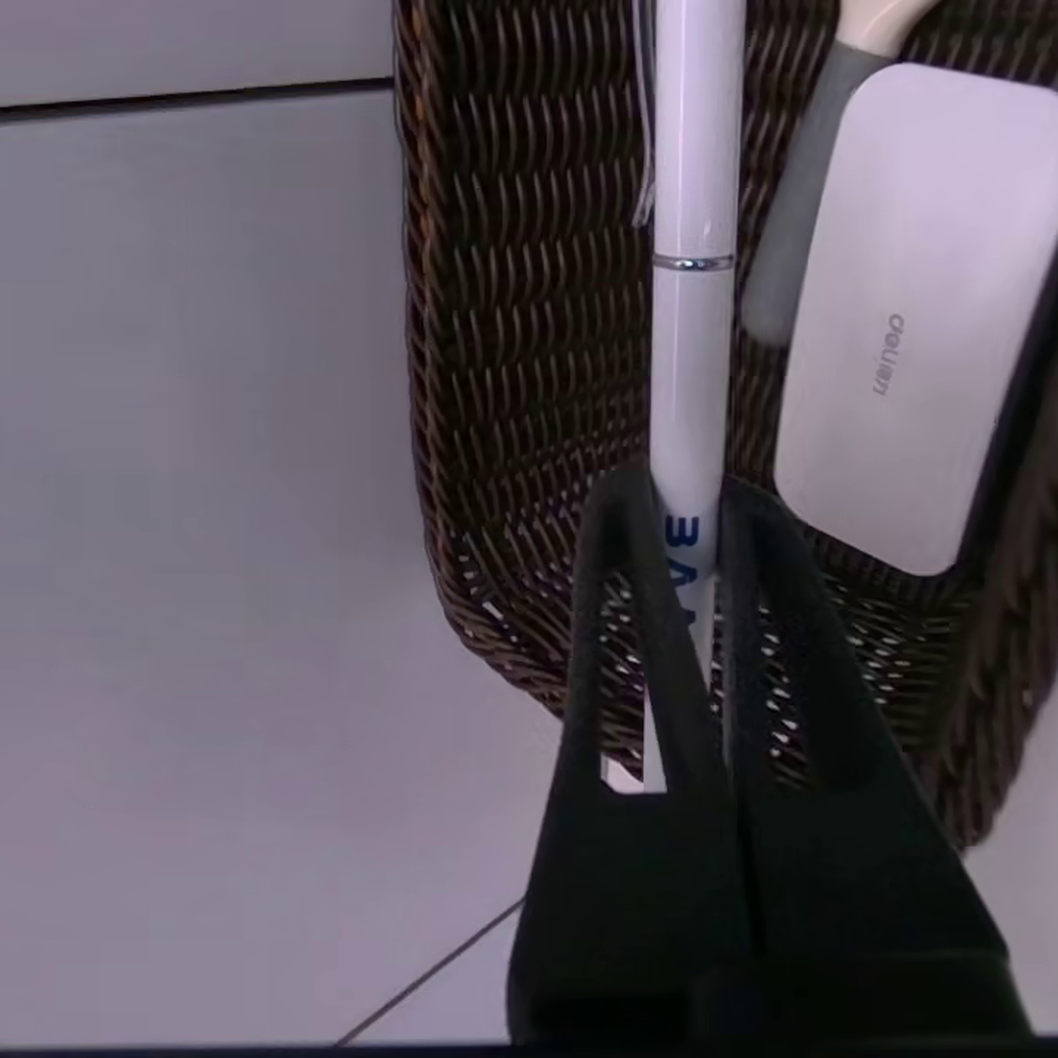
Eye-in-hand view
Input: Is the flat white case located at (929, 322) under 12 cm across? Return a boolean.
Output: True
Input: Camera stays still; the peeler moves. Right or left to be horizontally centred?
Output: left
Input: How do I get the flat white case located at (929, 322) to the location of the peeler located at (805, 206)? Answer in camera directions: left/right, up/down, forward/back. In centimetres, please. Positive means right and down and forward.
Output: -2.7, -3.5, 1.9
